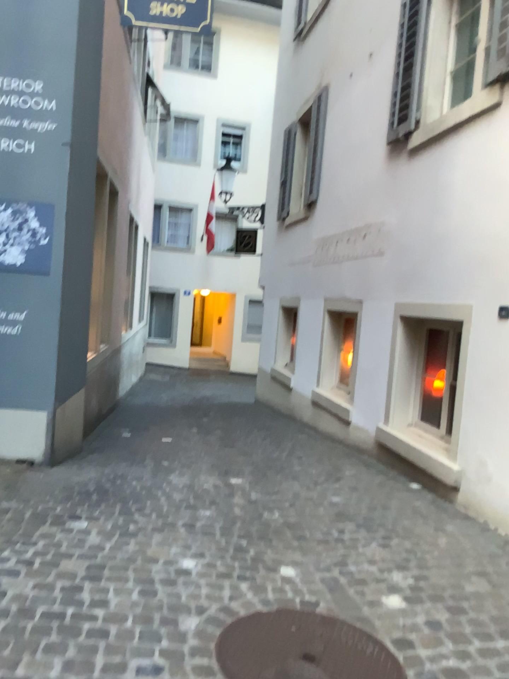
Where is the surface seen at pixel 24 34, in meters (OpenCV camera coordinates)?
(-1.63, -2.11, 3.97)

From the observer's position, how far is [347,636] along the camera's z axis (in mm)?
2229

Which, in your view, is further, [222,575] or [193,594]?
[222,575]

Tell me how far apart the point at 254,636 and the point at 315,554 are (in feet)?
2.92

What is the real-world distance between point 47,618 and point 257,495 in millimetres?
1943

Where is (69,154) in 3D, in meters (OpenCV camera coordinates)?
(-1.33, -1.29, 4.05)

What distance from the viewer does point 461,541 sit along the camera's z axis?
325 centimetres

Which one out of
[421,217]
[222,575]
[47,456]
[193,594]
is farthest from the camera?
[421,217]

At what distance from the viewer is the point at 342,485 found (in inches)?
168

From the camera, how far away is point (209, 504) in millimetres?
3559

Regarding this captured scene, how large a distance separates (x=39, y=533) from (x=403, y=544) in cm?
195

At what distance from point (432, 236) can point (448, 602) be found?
2.97m

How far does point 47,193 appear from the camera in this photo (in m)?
4.03

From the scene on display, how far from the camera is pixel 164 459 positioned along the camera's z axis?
454 centimetres

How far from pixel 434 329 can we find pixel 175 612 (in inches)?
134

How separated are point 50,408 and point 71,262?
108 cm

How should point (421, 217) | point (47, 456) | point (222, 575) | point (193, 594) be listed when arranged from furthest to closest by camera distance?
point (421, 217) > point (47, 456) > point (222, 575) > point (193, 594)

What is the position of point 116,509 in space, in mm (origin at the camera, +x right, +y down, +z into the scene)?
(-787, 1019, 3229)

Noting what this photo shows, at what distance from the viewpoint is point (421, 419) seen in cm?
498

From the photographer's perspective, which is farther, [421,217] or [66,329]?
[421,217]

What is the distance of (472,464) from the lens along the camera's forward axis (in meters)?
3.95

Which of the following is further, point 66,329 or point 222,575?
point 66,329

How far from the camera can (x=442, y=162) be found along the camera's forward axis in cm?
457
